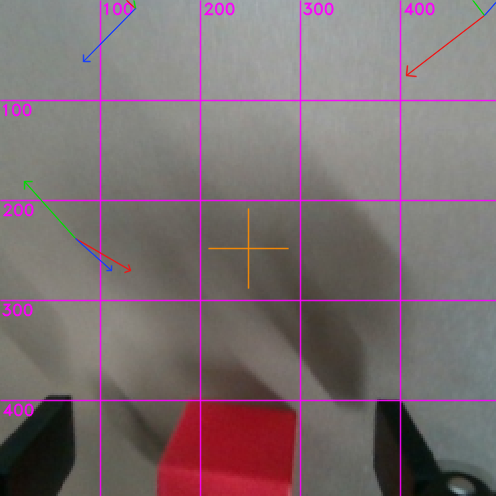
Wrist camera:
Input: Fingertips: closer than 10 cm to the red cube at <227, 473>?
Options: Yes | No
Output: Yes
